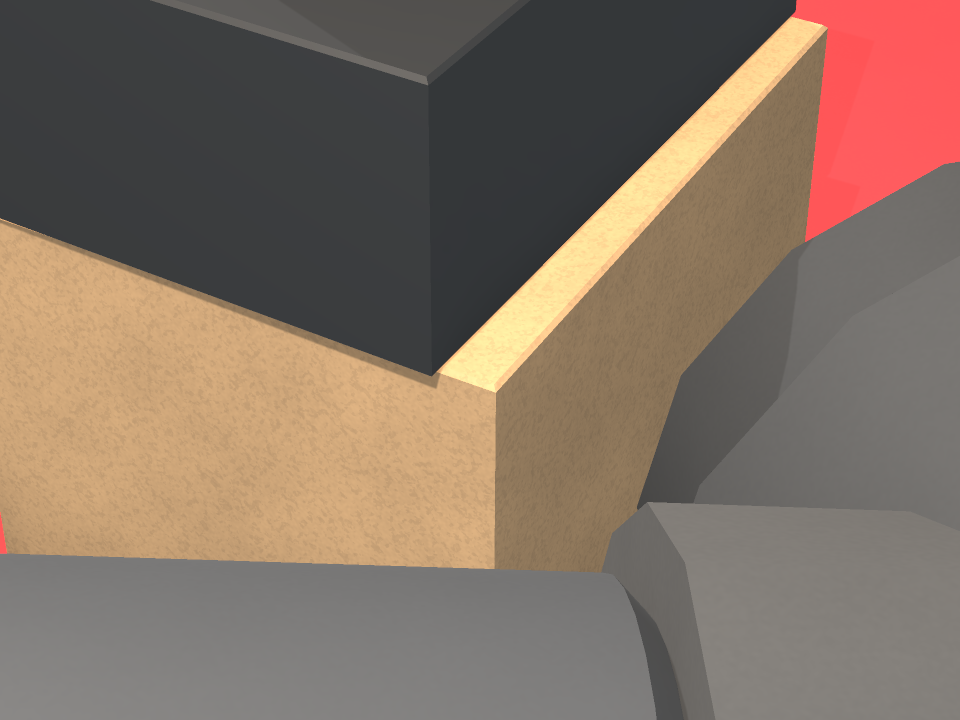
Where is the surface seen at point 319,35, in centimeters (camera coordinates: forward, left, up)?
(33.4, 2.3, 4.7)

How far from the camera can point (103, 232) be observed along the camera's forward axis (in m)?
0.378

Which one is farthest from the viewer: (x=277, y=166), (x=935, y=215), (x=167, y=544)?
(x=167, y=544)

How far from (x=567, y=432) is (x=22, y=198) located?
100mm

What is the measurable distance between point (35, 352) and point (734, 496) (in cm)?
21.2

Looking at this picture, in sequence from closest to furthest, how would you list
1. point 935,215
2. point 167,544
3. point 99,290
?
point 935,215, point 99,290, point 167,544

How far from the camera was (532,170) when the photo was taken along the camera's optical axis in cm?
36.4

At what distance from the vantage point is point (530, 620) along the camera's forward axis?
0.188 m

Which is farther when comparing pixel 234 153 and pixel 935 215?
pixel 234 153

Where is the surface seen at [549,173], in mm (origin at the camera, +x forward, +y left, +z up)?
(370, -11, 30)

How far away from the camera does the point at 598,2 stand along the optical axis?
1.201ft

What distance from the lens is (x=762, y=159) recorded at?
0.436 m

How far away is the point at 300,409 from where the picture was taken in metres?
0.380

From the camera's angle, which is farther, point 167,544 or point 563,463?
point 167,544

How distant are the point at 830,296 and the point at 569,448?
102mm

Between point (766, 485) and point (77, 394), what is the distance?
21.2 cm

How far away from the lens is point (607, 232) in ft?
1.276

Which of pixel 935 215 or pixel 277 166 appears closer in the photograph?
pixel 935 215

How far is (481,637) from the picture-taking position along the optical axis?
0.608 feet

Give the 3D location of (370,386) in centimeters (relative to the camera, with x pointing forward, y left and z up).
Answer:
(36.9, 1.8, -0.4)

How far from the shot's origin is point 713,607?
18.2cm
